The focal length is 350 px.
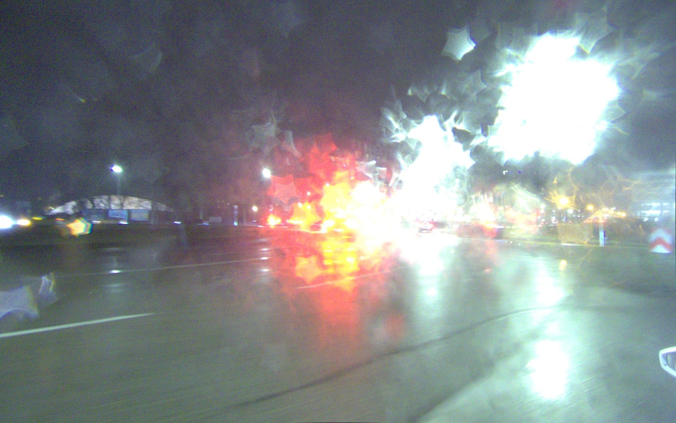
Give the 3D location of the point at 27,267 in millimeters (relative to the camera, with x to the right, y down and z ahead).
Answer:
(-7720, 1267, 8540)

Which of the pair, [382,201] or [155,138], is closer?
[155,138]

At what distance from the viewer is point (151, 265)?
9.22 metres

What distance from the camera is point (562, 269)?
32.4 ft

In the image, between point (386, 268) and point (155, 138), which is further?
point (155, 138)

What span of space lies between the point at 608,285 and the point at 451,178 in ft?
129

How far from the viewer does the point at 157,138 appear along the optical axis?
75.5ft

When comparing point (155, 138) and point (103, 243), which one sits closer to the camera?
point (103, 243)

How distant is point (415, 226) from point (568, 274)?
114 feet

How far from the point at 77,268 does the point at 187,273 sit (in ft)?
9.75

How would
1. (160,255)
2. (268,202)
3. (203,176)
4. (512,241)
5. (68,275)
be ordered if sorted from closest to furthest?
(68,275)
(160,255)
(512,241)
(268,202)
(203,176)

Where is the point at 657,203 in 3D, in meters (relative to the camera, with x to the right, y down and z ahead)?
(9.95, -0.30, 10.89)

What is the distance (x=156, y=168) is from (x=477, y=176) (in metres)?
36.9

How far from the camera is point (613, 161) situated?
11.7 metres

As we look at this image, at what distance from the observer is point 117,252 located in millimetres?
11692

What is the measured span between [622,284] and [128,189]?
3585 inches

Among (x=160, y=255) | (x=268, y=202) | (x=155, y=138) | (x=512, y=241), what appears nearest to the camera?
(x=160, y=255)

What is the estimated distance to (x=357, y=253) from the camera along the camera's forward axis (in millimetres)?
12614

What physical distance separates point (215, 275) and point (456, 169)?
42133 millimetres

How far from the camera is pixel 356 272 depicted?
8817mm

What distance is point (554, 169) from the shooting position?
61.0 ft

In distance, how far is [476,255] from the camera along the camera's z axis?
13413mm

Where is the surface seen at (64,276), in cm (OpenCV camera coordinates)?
(-592, 128, 744)
